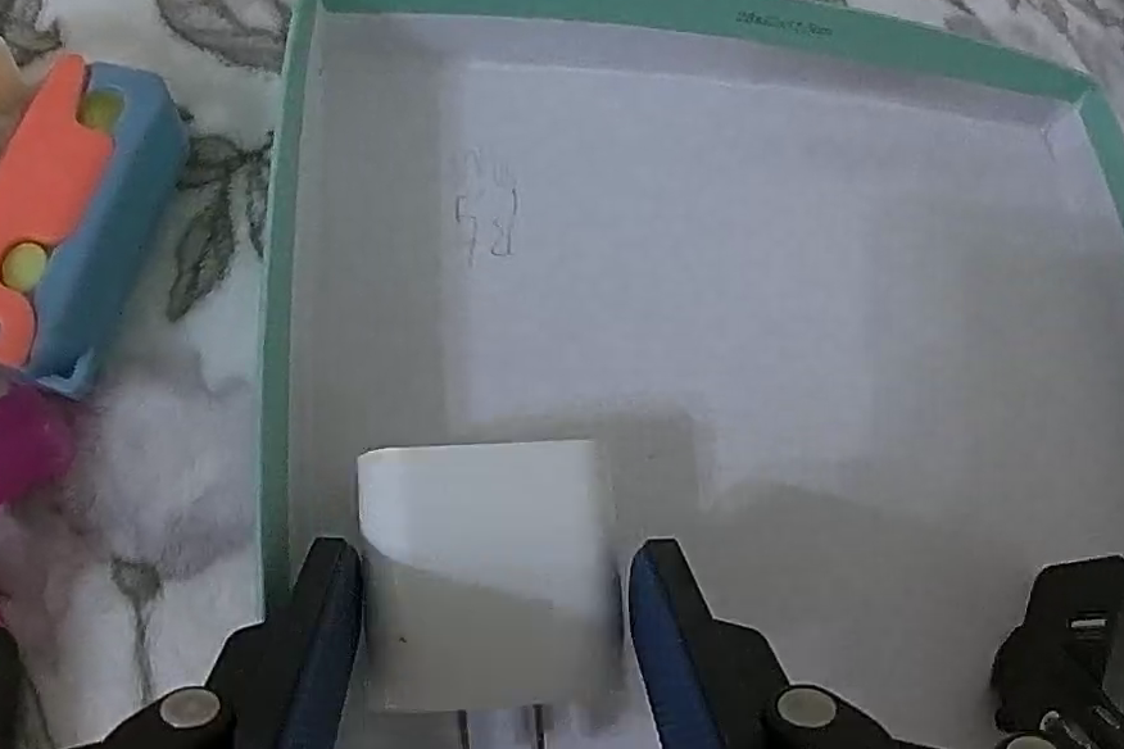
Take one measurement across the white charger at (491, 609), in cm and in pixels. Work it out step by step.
Physical size ≈ 4.3 cm
Edges: (485, 442), (496, 710)
Size in pixels = sqrt((496 - 485)^2 + (710 - 442)^2) = 268 px
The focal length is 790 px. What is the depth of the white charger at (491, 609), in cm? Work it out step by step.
Distance from the camera = focal length * physical size / size in pixels = 790 * 4.3 / 268 = 12.7 cm
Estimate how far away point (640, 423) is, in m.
0.158
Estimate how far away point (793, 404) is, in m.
0.163
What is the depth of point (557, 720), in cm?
13.8
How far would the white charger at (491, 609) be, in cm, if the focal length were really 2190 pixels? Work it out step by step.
Distance from the camera = focal length * physical size / size in pixels = 2190 * 4.3 / 268 = 35.1 cm
